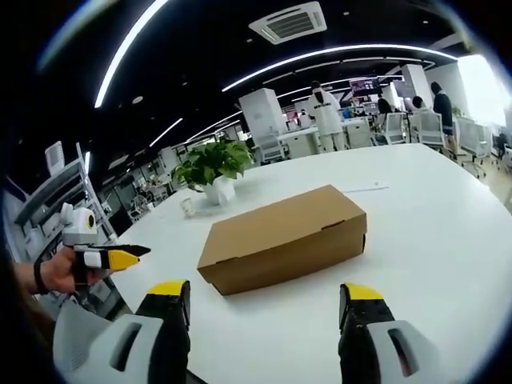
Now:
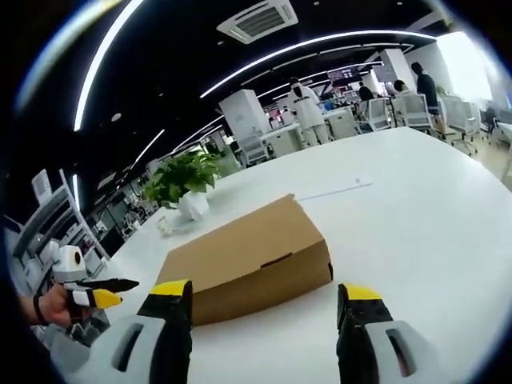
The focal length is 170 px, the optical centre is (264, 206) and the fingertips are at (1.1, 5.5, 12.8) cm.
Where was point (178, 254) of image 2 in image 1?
[221, 227]
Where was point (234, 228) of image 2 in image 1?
[275, 208]
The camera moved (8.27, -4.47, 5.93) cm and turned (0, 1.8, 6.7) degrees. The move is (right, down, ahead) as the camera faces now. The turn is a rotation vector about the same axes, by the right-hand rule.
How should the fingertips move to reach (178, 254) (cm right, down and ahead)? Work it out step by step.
Same point in image 1: (221, 227)
Lens distortion: too large to triangulate
Depth ≈ 30.3 cm
Right of the camera ≈ -17.5 cm
Down from the camera ≈ 9.8 cm
From the fingertips = (right, down, depth) − fingertips = (-17.5, 9.8, 30.3) − (1.1, 5.5, 12.8) = (-18.6, 4.3, 17.5) cm
Would closing now pinch that exact spot? no
